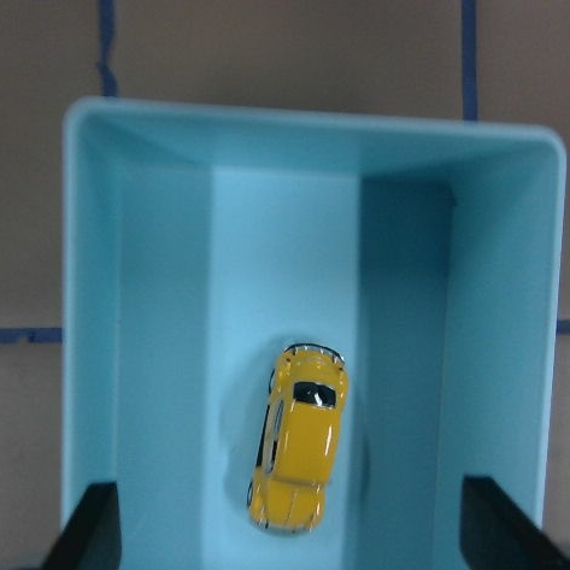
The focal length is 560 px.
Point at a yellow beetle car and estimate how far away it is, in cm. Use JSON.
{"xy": [310, 380], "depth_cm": 33.8}
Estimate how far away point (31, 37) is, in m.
0.350
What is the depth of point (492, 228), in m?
0.339
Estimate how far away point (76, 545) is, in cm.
11.5
